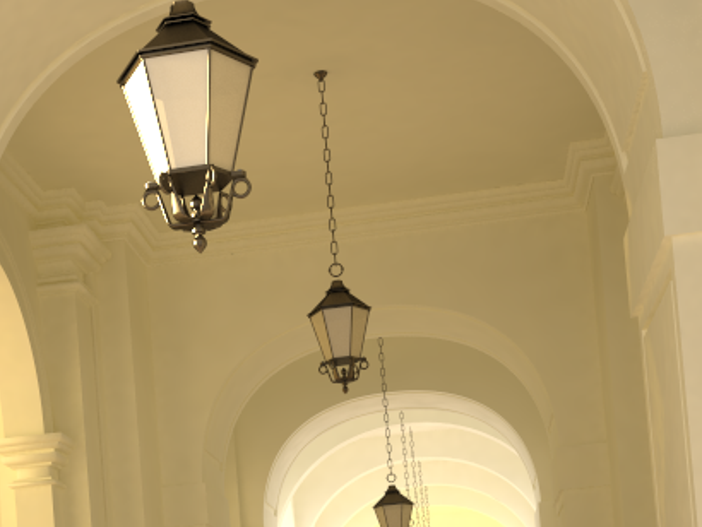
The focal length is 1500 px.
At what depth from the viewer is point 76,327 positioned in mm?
14042

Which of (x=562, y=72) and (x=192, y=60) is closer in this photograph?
(x=192, y=60)

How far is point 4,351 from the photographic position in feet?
43.8

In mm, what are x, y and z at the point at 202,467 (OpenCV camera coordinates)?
(-1508, 2053, 15439)

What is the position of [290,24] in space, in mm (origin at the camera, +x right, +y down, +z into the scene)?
(-466, -1678, 11660)

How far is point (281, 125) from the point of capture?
44.2 feet

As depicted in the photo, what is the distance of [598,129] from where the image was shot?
568 inches

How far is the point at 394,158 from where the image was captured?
1455cm

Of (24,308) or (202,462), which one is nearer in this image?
(24,308)

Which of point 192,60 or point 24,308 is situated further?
point 24,308

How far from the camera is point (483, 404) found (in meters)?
19.8

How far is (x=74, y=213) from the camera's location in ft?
48.0

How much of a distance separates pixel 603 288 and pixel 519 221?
5.13ft

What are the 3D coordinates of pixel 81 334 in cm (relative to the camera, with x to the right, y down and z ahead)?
(-252, 63, 1416)

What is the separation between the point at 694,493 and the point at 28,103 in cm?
438

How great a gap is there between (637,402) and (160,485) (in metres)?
4.77

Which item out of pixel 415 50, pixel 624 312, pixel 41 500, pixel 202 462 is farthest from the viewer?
pixel 202 462

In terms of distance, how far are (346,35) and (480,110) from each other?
2100 mm

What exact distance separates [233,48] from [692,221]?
238 cm

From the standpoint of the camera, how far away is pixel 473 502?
3610cm

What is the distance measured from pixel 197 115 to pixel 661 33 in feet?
8.45

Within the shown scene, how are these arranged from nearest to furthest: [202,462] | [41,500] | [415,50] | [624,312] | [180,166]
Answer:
1. [180,166]
2. [415,50]
3. [41,500]
4. [624,312]
5. [202,462]

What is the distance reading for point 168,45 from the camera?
17.6 ft
